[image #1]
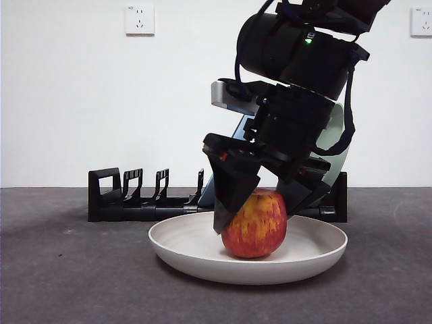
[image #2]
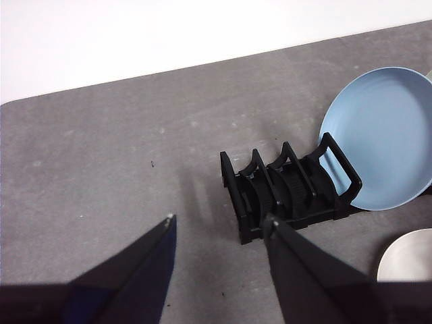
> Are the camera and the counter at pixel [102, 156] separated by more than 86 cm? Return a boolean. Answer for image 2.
false
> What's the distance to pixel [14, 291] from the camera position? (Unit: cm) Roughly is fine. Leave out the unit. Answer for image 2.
6
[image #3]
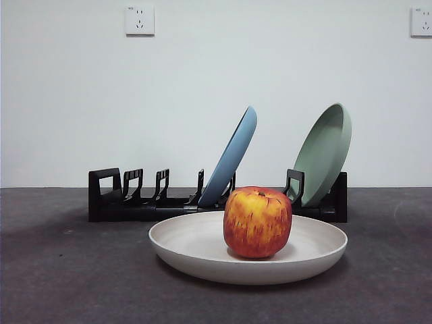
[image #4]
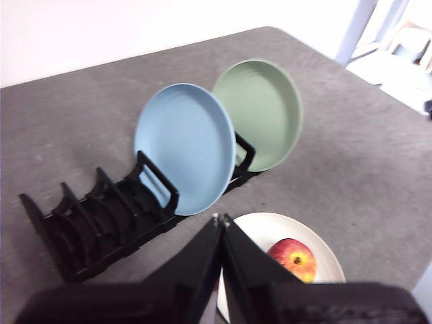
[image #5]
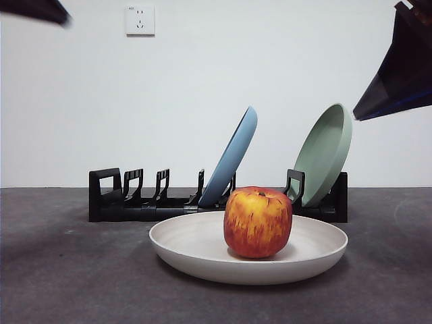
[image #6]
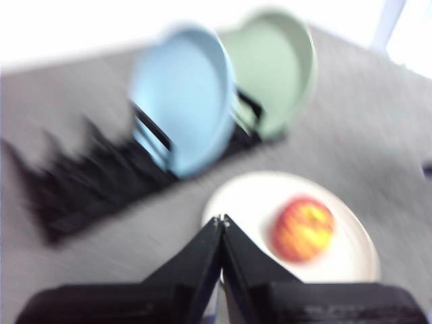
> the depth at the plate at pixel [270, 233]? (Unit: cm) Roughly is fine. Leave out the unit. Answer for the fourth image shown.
51
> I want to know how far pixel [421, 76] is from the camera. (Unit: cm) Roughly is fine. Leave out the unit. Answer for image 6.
83
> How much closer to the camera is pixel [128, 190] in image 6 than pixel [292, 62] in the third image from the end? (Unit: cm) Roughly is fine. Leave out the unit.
55
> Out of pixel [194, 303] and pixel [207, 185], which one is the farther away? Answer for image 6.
pixel [207, 185]
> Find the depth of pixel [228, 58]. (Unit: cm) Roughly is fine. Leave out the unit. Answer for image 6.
37
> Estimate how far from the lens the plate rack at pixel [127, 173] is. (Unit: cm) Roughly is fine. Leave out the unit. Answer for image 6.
44
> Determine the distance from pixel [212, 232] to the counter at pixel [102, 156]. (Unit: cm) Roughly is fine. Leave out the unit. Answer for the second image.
27
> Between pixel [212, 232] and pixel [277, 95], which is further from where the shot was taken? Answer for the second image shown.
pixel [277, 95]
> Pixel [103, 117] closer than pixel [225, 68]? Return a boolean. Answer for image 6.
false
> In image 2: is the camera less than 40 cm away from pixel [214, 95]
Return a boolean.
false
